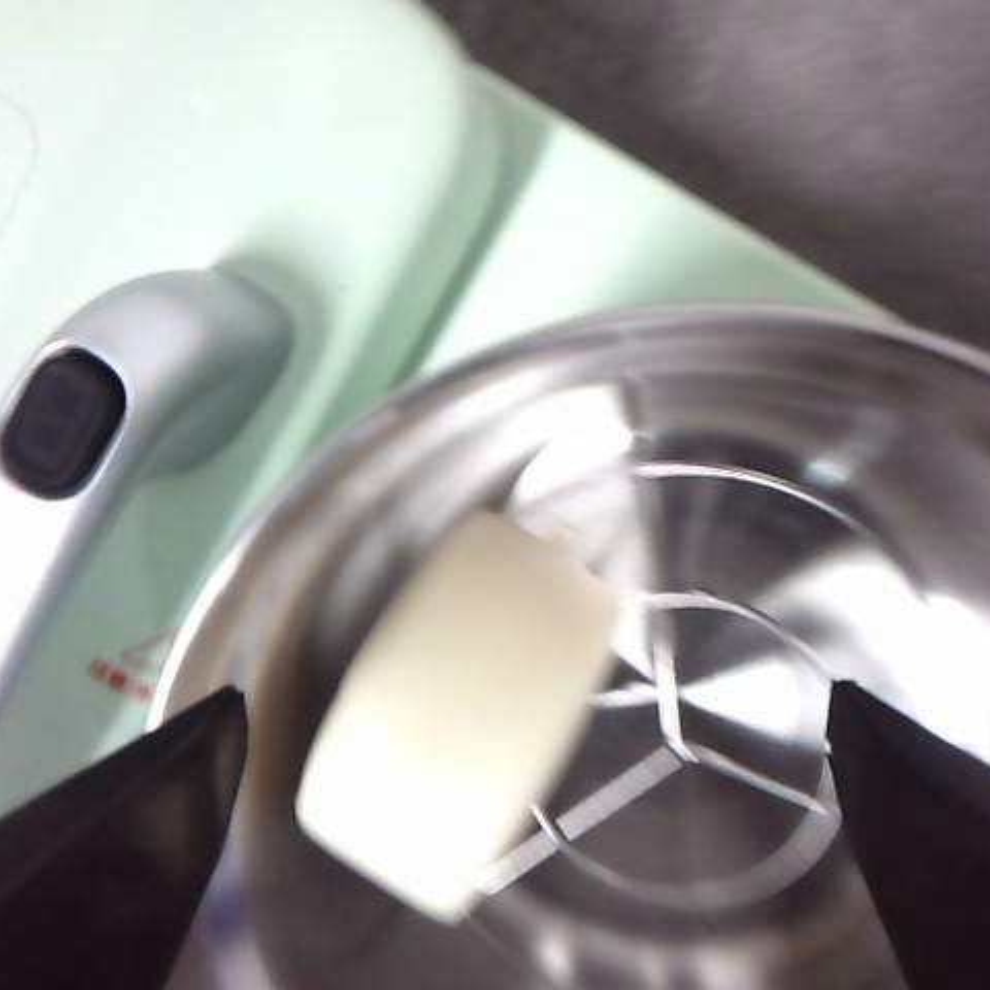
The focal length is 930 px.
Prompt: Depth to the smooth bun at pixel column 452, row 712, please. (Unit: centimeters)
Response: 13.4 cm

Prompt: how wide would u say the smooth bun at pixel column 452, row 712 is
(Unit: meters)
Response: 0.034 m

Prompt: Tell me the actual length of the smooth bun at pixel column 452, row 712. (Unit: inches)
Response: 2.3 in

